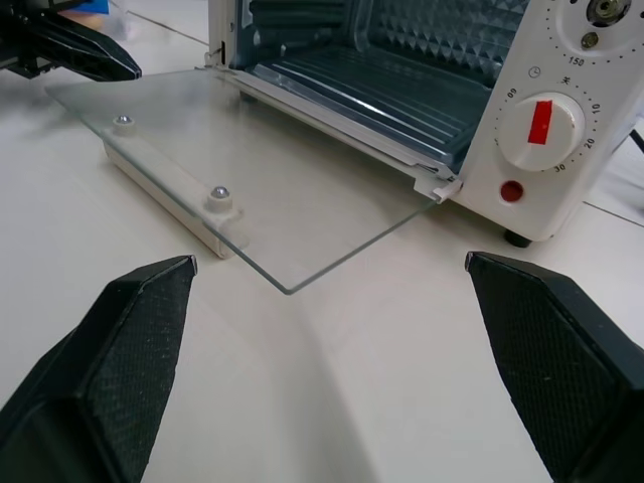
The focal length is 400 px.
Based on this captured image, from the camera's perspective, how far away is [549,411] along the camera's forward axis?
0.069 meters

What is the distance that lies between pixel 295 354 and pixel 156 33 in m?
0.545

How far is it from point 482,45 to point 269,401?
37.2 centimetres

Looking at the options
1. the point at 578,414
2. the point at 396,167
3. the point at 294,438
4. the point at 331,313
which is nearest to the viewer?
the point at 578,414

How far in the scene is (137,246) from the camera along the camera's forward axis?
0.715 ft

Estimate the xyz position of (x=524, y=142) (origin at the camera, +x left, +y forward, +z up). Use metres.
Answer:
(-0.113, 0.213, 0.053)

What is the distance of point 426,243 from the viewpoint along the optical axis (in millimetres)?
249

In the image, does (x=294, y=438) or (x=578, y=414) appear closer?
(x=578, y=414)

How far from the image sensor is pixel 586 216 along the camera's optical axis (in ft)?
0.972

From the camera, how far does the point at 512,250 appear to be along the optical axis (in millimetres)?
255

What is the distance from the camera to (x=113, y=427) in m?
0.061

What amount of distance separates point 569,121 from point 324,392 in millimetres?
176

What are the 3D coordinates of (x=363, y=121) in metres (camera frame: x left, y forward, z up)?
(-0.035, 0.292, 0.088)

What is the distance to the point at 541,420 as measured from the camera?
0.235 ft

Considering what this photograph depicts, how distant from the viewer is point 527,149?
21.3cm

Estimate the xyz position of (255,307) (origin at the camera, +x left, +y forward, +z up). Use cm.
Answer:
(3.0, 19.3, -3.2)

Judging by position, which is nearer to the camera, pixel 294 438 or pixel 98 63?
pixel 294 438

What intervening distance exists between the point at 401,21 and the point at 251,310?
368mm

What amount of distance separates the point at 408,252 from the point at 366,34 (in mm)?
321

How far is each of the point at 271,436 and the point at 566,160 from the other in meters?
0.202

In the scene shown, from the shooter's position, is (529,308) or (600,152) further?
(600,152)

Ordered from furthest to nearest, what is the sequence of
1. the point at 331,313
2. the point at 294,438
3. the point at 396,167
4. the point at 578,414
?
the point at 396,167 > the point at 331,313 > the point at 294,438 > the point at 578,414

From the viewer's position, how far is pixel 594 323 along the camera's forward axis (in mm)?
65
